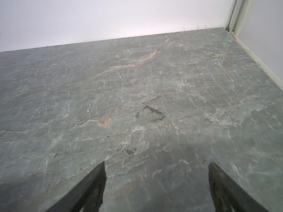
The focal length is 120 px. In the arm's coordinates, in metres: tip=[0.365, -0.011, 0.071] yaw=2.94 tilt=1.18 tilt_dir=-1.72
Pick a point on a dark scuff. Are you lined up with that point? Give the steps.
Dark scuff: pixel (153, 113)
Where the gripper would land, going straight down: (160, 183)
Error right in the picture ~ -0.009 m
Error up in the picture ~ 0.093 m
Picture right, in the arm's axes = (cos(yaw), sin(yaw)) = (cos(2.94), sin(2.94)) = (-0.980, 0.200)
Picture up, in the arm's axes = (-sin(yaw), cos(yaw)) = (-0.200, -0.980)
Move = error right * picture right + error up * picture up = -0.009 * (-0.980, 0.200) + 0.093 * (-0.200, -0.980) = (-0.010, -0.093) m
New position = tip + move = (0.365, -0.011) + (-0.010, -0.093) = (0.355, -0.104) m
Distance to move = sqrt((-0.010)**2 + (-0.093)**2) = 0.094 m
Lined up (within 0.02 m)? 0.094 >= 0.02, so no
